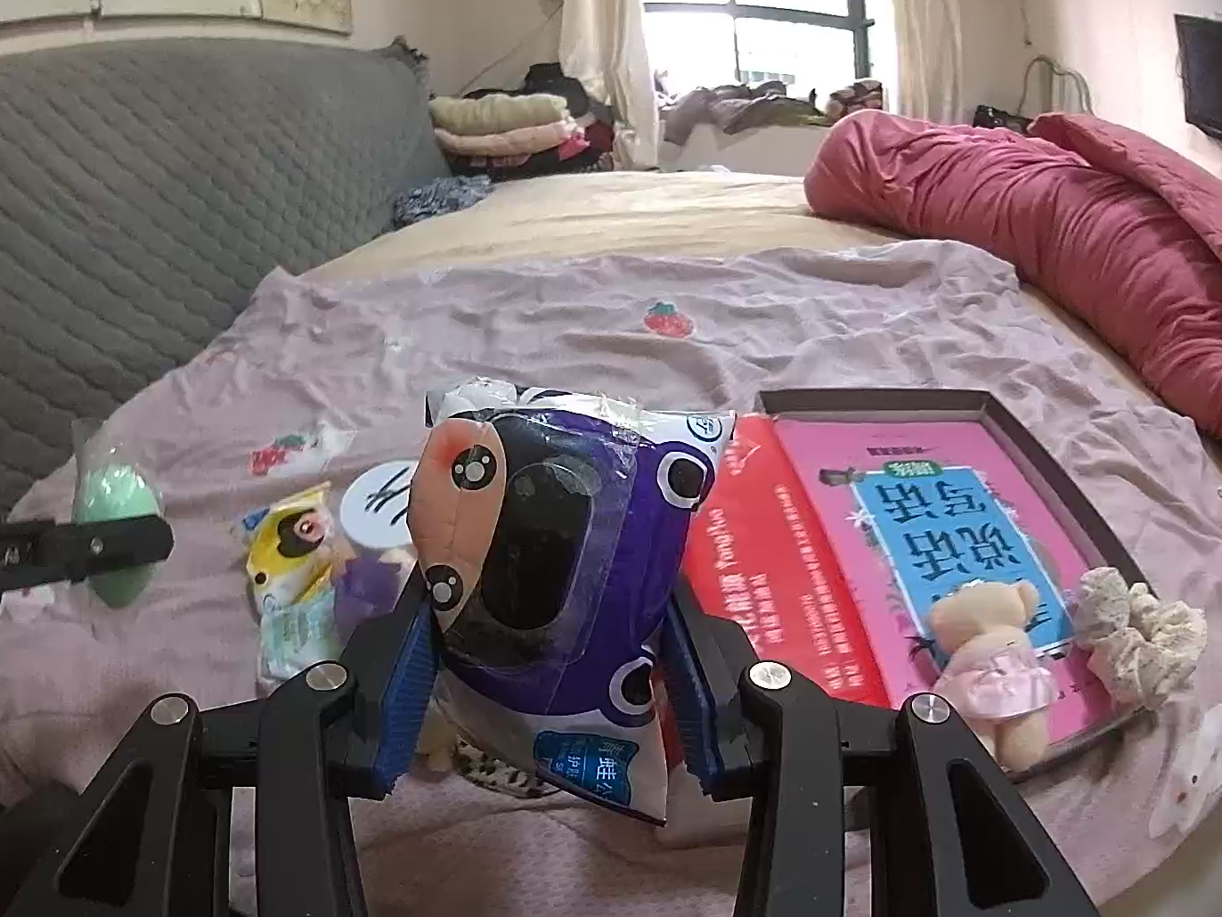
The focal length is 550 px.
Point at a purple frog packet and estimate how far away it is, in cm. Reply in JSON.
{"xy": [550, 507], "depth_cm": 9.8}
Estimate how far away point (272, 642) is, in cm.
23.8
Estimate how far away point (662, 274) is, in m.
0.697
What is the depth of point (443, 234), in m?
1.115
